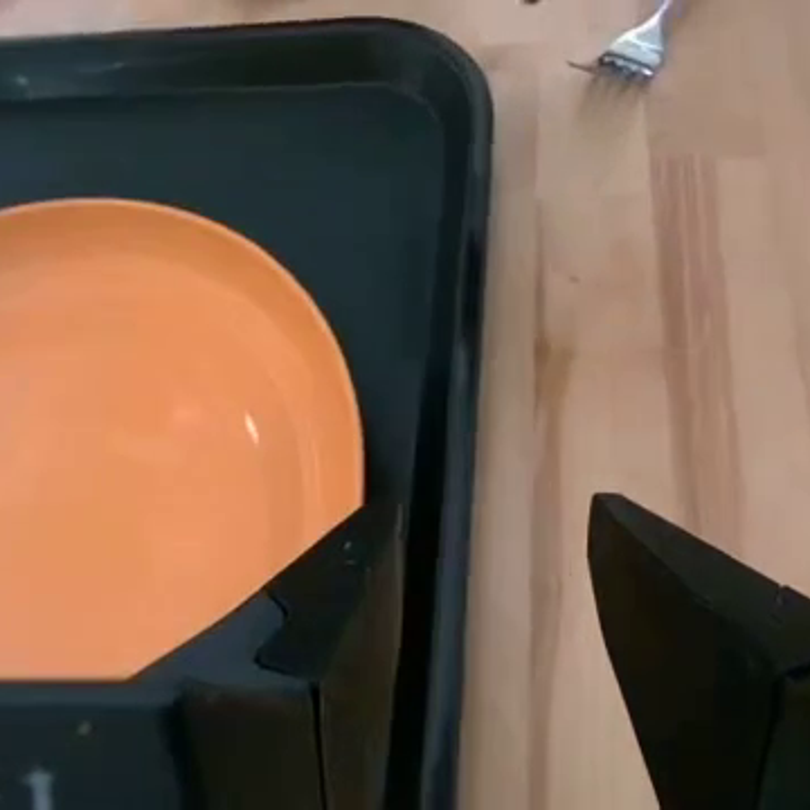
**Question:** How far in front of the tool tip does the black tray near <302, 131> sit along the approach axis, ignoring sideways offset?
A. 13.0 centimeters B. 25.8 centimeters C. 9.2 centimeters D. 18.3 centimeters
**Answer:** B

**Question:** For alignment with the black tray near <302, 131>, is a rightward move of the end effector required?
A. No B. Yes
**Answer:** A

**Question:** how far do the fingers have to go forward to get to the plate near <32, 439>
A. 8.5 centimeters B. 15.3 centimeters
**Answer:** B

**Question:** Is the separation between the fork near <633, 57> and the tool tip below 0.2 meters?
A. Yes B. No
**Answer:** B

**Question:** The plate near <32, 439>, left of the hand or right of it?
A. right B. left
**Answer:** B

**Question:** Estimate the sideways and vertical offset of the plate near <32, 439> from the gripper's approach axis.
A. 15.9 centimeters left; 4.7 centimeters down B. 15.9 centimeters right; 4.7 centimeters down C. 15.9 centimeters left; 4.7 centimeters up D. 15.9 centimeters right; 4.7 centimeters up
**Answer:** A

